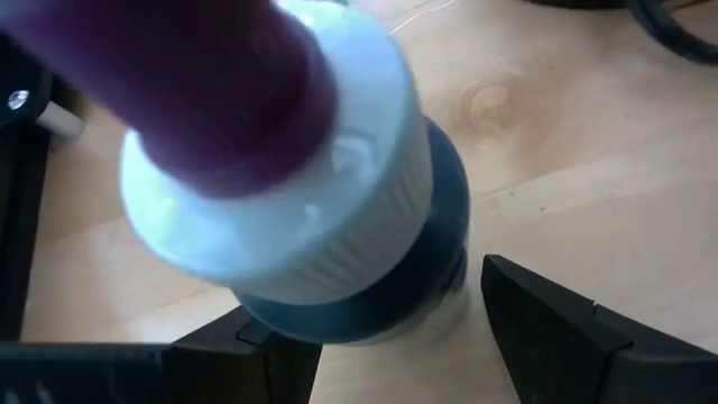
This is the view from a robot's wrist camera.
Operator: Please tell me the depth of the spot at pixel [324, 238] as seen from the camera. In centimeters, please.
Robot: 4.3 centimeters
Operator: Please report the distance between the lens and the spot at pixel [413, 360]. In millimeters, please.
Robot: 114 millimeters
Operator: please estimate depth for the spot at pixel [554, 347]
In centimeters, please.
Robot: 6.8 centimeters
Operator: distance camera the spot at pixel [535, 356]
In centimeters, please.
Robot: 7.5 centimeters
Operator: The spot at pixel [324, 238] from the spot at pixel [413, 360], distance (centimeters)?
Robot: 8.6 centimeters
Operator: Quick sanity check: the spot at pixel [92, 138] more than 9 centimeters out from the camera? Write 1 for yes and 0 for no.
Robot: 1
